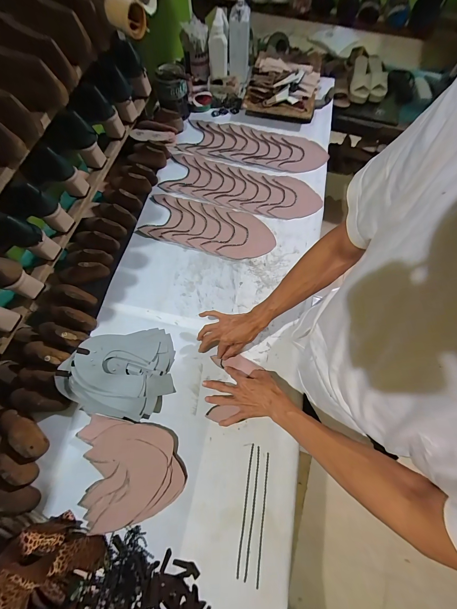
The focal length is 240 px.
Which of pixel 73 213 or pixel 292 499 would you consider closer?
pixel 292 499

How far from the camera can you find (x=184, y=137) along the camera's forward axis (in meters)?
0.86

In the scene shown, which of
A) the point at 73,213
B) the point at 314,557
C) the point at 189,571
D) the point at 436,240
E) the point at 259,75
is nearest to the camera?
the point at 436,240

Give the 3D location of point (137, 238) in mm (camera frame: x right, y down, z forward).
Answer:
(-283, -205, 746)

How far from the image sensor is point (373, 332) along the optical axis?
0.28 metres

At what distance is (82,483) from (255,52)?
162.4cm

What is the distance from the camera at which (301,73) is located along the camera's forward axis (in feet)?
2.93

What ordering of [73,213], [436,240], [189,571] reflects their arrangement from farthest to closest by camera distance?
[73,213], [189,571], [436,240]

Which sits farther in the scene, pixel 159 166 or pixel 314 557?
pixel 314 557

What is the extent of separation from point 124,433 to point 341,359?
0.50 m

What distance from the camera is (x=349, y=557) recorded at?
109.5cm

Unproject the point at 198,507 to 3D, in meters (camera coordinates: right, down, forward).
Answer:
(-0.066, 0.440, 0.518)

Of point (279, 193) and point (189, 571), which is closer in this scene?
point (189, 571)

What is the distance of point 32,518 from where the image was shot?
502mm

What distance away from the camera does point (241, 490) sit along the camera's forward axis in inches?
20.93

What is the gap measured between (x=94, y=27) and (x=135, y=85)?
0.20 metres

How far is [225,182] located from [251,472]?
838mm

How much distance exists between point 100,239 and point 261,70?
0.87 metres

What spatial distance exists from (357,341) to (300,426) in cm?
18.9

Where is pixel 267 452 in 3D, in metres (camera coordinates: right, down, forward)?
(0.090, 0.341, 0.550)

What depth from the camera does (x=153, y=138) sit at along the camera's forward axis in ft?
2.81

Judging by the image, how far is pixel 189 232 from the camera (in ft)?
2.44

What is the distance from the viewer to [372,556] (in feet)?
3.58
